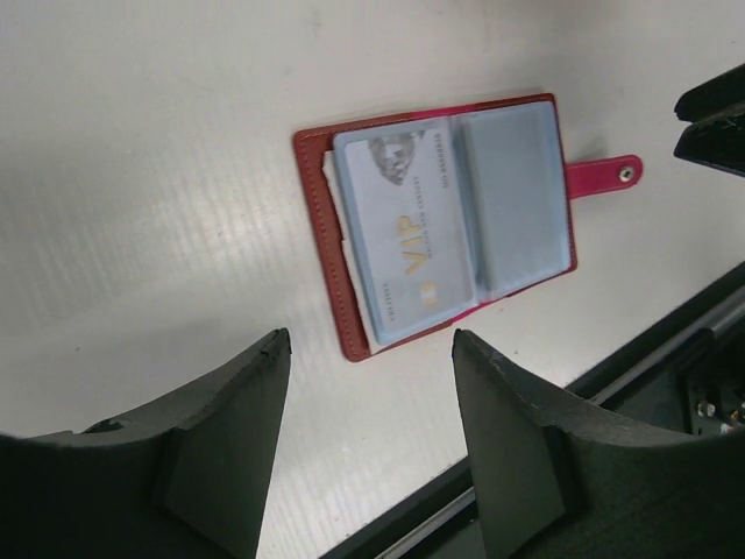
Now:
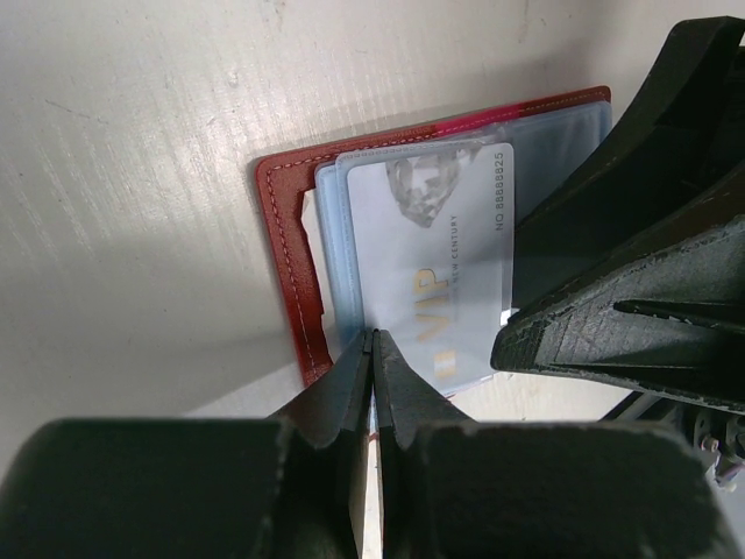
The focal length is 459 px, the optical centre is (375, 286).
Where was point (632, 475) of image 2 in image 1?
on the gripper
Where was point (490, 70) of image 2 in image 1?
[462, 72]
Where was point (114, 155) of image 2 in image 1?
[207, 121]
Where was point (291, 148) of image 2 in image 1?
[316, 124]
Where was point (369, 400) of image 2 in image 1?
on the gripper
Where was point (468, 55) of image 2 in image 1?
[444, 61]
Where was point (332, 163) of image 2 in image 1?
[348, 132]
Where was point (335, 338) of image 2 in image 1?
[355, 262]
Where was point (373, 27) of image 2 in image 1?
[373, 42]
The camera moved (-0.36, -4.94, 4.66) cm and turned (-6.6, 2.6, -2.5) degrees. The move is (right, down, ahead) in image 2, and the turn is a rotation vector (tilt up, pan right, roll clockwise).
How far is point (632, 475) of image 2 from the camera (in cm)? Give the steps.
Match in image 1: it moves with the camera, so can't triangulate
Estimated depth ~ 3.1 cm
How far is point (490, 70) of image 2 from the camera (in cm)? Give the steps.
Match in image 1: (462, 72)
Lens distortion: small
Without the rotation = (462, 72) rotated by (6.6, -2.6, 2.5) degrees = (456, 10)
Shift in y = 10 - 70 = -60 px
Pixels from centre = 10 - 286 = -276 px
Depth = (focal length * move down - pixels from centre * move ahead) / shift = (459 * (-4.94) - (-276) * 4.66) / (-60) = (-2267.46 - (-1286.16)) / (-60) = -981.3 / (-60) = 16.4 cm
